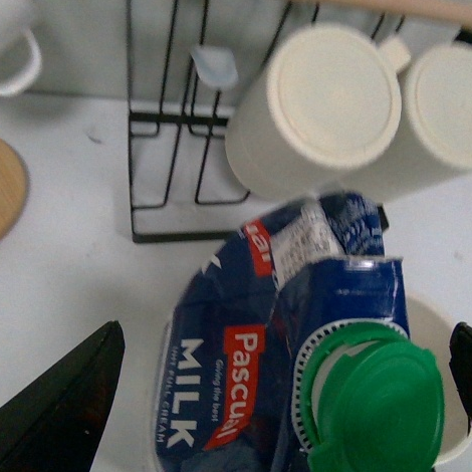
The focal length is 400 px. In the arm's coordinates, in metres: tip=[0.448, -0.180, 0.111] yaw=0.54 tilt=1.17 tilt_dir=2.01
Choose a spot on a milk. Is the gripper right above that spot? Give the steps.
Milk: at (224, 387)
Spot straight below the gripper: (278, 325)
Gap right in the image ≈ -0.002 m
Gap up in the image ≈ -0.001 m
Image right, in the arm's axes = (cos(yaw), sin(yaw)) = (cos(0.54), sin(0.54)) = (0.858, 0.514)
Image up, in the arm's axes = (-sin(yaw), cos(yaw)) = (-0.514, 0.858)
Move = gap right · image right + gap up · image up = -0.002 · (0.858, 0.514) + (-0.001) · (-0.514, 0.858) = (-0.001, -0.002) m
New position = tip + move = (0.448, -0.180) + (-0.001, -0.002) = (0.447, -0.182) m
Length of the move = √((-0.001)² + (-0.002)²) = 0.002 m
Lined up (within 0.02 m)? 0.002 < 0.02, so yes
